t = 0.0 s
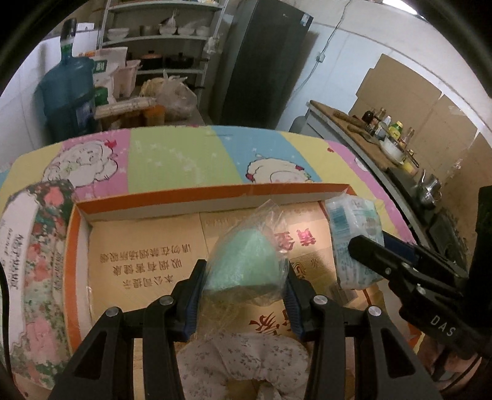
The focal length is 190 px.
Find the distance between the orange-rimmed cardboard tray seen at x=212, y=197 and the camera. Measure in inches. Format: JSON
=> {"answer_in": 6.2}
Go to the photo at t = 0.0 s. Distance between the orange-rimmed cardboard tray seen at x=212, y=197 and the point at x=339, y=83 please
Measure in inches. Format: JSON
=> {"answer_in": 67.7}
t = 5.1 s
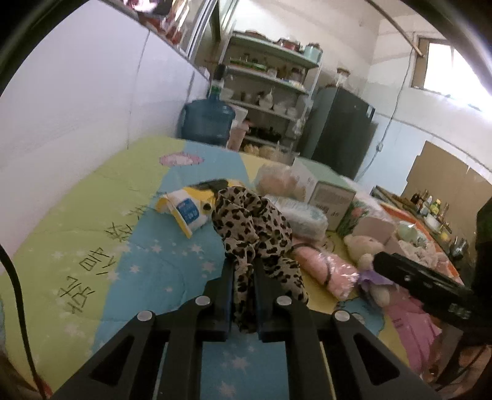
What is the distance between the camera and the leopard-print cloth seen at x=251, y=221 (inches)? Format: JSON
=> {"answer_in": 4.9}
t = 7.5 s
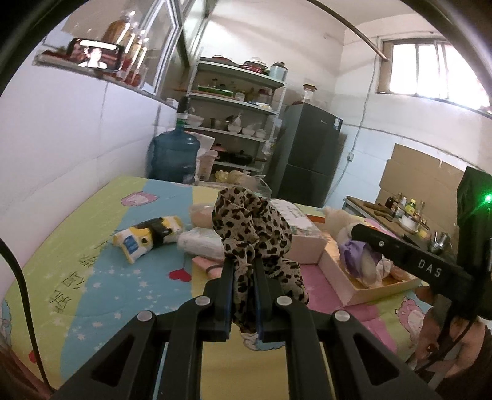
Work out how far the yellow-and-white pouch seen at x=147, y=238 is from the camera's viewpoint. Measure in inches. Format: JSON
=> {"answer_in": 8.6}
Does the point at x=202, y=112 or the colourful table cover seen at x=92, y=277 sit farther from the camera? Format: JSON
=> {"answer": "point at x=202, y=112"}
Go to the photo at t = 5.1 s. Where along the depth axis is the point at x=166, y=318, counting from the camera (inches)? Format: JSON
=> {"answer_in": 2.6}
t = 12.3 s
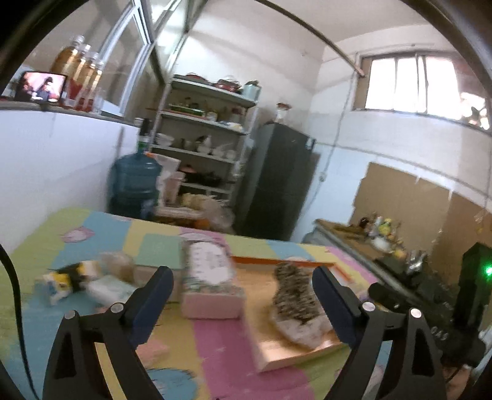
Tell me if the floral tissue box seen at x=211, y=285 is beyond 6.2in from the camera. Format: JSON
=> {"answer": true}
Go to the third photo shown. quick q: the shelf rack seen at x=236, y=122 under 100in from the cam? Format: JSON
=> {"answer": true}
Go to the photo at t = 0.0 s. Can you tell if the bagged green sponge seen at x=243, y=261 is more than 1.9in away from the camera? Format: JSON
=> {"answer": true}
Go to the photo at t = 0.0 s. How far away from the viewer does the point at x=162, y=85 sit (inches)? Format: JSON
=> {"answer_in": 28.3}
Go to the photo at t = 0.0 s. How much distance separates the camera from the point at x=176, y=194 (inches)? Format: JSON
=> {"answer_in": 5.5}
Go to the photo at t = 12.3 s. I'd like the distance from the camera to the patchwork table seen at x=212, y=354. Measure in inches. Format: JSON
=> {"answer_in": 7.3}
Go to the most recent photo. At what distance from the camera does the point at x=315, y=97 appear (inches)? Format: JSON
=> {"answer_in": 89.6}
